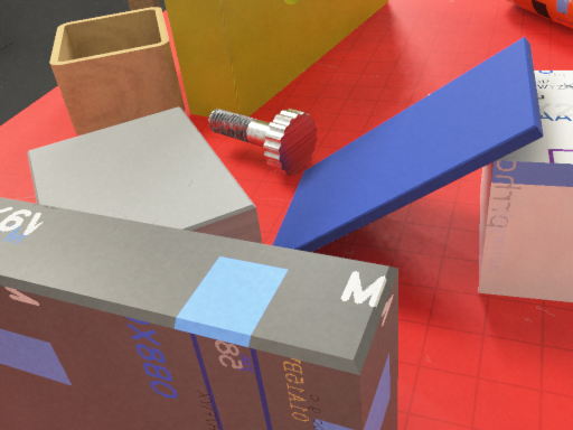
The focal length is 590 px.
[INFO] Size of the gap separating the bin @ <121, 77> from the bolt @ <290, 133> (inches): 1.9 inches
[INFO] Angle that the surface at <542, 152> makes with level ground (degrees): 0 deg
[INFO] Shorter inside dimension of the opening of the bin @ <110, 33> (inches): 2.1 inches
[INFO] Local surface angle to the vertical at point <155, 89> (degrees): 0 deg
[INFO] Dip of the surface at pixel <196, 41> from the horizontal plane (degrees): 90 deg
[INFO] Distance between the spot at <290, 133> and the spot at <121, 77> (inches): 4.4 inches
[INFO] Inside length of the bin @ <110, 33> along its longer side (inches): 2.5 inches
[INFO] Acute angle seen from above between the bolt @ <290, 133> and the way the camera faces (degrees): 48 deg
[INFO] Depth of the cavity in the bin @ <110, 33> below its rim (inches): 1.4 inches
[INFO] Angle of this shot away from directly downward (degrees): 54 deg
